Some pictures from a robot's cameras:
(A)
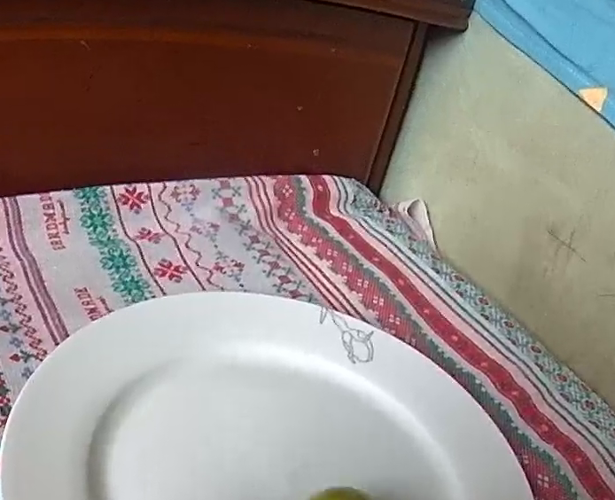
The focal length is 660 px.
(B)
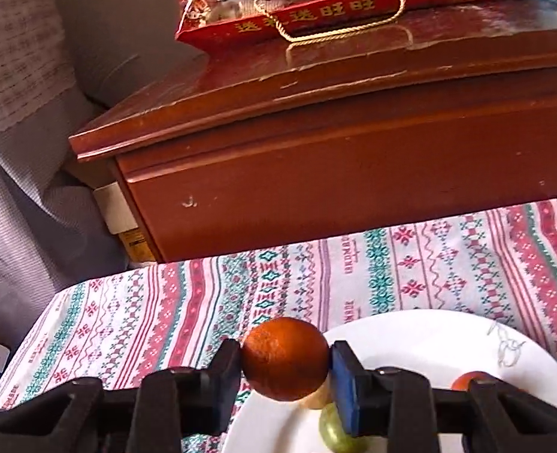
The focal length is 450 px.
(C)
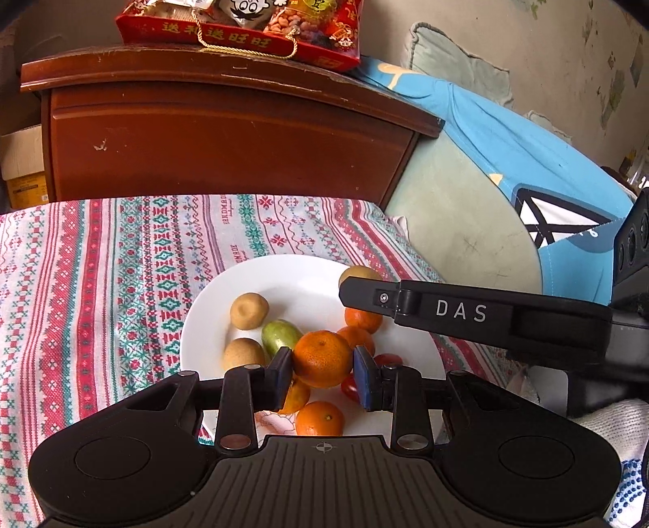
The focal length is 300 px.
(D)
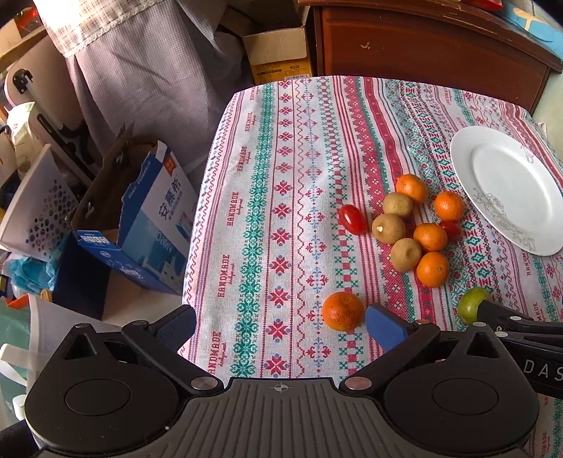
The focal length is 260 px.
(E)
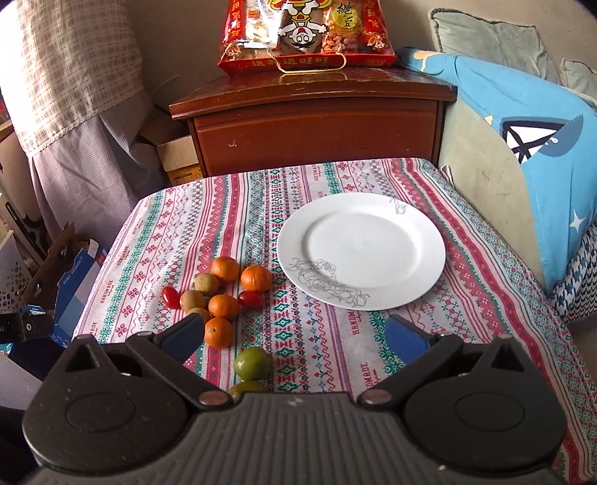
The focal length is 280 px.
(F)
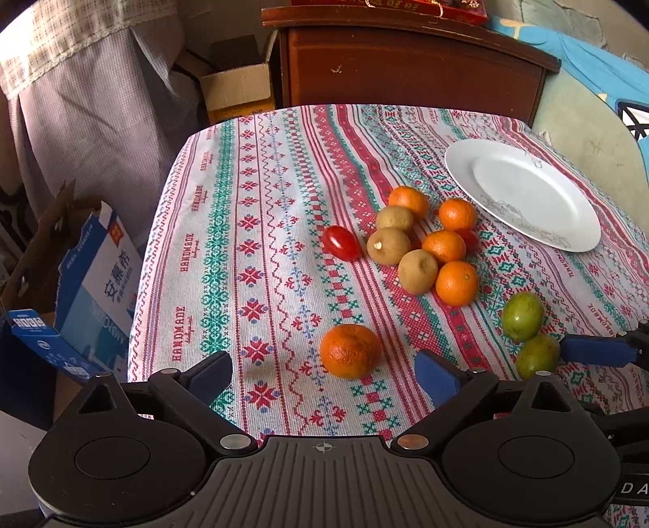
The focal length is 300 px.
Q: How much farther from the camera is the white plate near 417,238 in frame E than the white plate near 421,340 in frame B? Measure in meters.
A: 0.057 meters
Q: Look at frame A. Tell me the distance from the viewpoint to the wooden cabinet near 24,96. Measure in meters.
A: 0.312 meters
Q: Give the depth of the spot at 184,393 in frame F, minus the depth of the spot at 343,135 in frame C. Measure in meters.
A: -0.246 meters
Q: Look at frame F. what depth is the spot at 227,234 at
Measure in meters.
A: 0.230 meters
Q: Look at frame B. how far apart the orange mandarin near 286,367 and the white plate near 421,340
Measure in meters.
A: 0.168 meters
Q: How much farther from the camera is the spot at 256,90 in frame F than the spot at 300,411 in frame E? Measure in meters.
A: 0.396 meters
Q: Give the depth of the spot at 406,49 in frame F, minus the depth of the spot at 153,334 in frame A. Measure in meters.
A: 0.049 meters
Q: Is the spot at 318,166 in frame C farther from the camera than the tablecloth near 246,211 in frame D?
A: yes
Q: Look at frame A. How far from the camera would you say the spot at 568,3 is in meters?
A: 0.350 meters
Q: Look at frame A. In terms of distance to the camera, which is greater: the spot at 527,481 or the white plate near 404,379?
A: the white plate near 404,379
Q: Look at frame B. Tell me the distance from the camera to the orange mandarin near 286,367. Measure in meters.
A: 0.133 meters
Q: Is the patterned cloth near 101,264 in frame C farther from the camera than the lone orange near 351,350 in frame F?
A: yes
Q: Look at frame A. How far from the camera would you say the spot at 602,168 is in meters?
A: 0.346 meters
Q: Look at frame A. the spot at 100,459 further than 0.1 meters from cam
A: yes
